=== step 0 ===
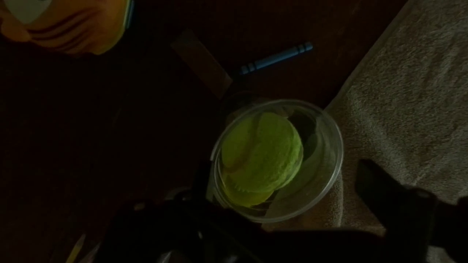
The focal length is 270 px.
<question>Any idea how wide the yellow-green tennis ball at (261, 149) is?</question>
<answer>5.7cm</answer>
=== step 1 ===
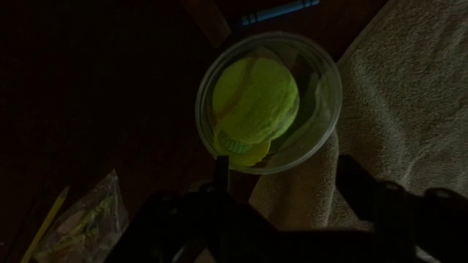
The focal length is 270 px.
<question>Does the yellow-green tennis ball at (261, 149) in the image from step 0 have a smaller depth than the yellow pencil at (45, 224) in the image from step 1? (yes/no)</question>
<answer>Yes</answer>
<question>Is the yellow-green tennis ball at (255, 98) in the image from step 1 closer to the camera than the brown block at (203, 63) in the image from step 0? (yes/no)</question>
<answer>Yes</answer>
